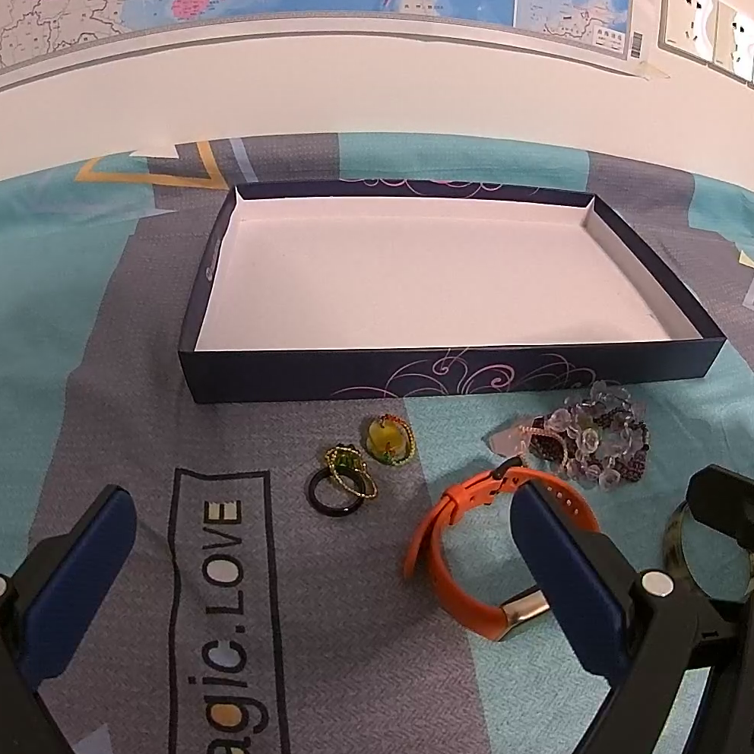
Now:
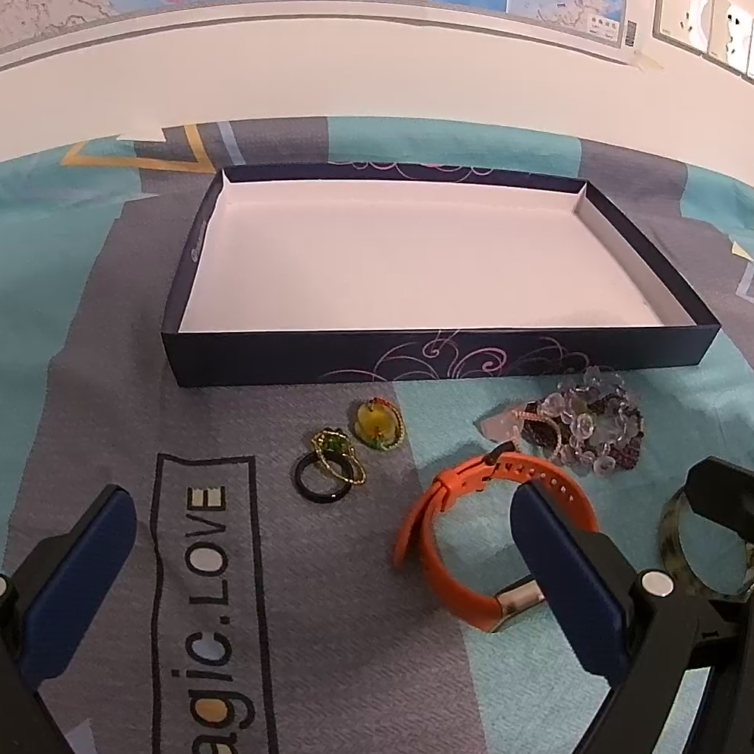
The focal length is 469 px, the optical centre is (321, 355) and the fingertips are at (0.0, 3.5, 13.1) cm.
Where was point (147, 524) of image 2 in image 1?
[162, 535]
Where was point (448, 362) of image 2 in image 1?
[458, 379]
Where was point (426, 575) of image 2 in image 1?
[434, 586]
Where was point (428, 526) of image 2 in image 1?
[437, 539]
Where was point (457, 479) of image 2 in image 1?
[465, 493]
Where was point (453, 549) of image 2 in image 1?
[461, 561]
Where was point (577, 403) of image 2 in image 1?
[583, 419]
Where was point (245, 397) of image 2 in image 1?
[259, 414]
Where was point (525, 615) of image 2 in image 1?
[530, 624]
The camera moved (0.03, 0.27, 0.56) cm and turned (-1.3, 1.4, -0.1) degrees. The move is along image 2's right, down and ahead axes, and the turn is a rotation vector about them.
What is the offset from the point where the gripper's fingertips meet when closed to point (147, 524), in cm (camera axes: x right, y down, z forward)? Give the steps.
Match in image 1: (162, 535)
Lens distortion: too large to triangulate
Depth by eye ≈ 15.6 cm
Right of the camera ≈ -6.4 cm
Down from the camera ≈ 6.2 cm
From the fingertips = (right, down, depth) - fingertips = (-6.4, 6.2, 15.6) - (0.0, 3.5, 13.1) = (-6.4, 2.7, 2.5) cm
Would closing now pinch that exact spot? no
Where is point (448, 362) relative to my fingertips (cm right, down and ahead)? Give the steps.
Match in image 1: (458, 379)
Lens distortion: small
Without the rotation = (458, 379) rotated by (1.3, -1.4, 0.1) degrees = (445, 368)
Shift in y = 368 - 362 = 6 px, too small to triangulate
Depth by eye ≈ 20.1 cm
Right of the camera ≈ 5.6 cm
Down from the camera ≈ 0.3 cm
From the fingertips = (right, down, depth) - fingertips = (5.6, 0.3, 20.1) - (0.0, 3.5, 13.1) = (5.6, -3.2, 7.0) cm
Would closing now pinch that exact spot? no
